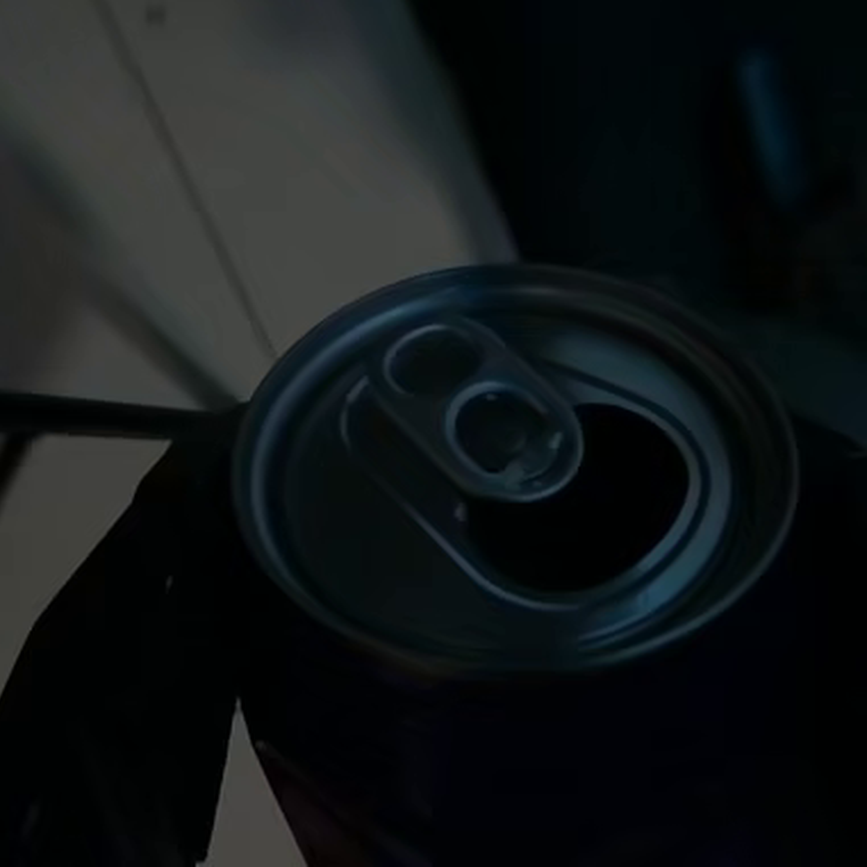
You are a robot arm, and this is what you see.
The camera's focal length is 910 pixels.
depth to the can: 7.6 centimeters
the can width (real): 4.6 centimeters
